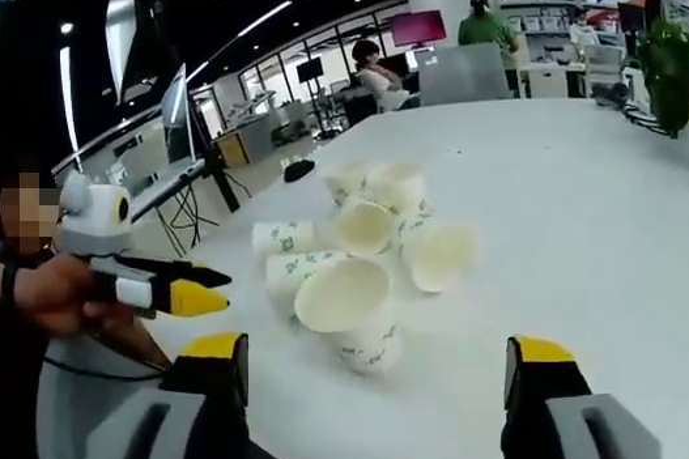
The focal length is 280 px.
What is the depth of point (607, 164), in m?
0.374
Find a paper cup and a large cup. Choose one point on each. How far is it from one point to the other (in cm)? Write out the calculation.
Paper cup: at (343, 302), depth: about 18.3 cm
Large cup: at (343, 178), depth: about 39.7 cm
Gap in the image plane: about 10.9 cm
Depth gap = 39.7 - 18.3 = 21.4 cm
Total distance = sqrt(gap in the image plane^2 + depth gap^2) = sqrt(10.9^2 + 21.4^2) = 24.0 cm
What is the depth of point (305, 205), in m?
0.546
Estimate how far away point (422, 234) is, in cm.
25.8
